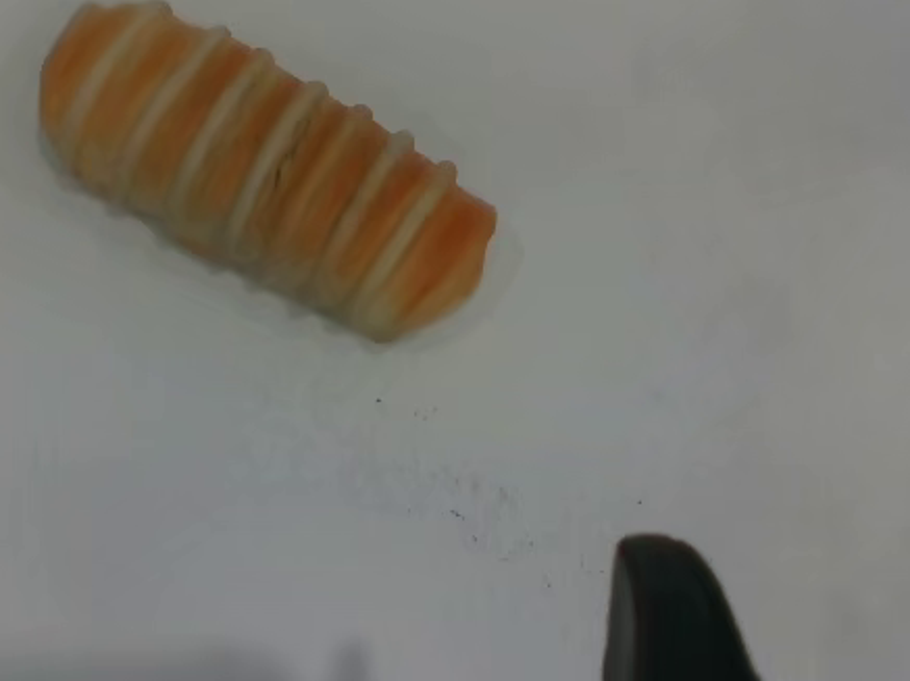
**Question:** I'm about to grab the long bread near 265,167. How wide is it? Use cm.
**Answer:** The true width of the long bread near 265,167 is 5.8cm.

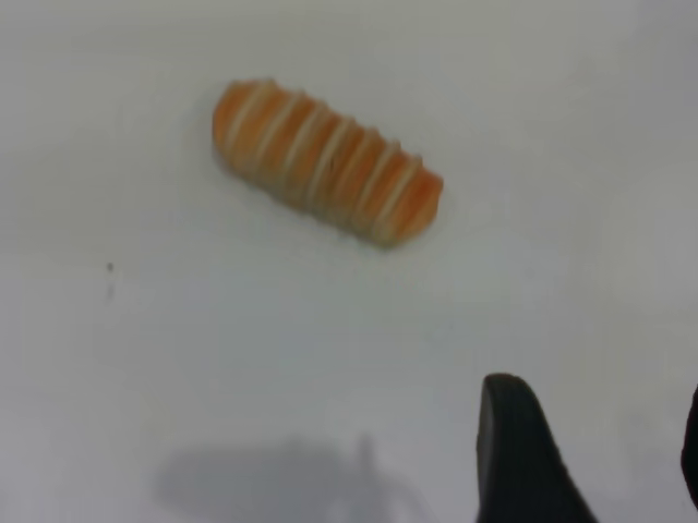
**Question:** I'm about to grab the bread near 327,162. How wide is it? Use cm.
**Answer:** The true width of the bread near 327,162 is 5.8cm.

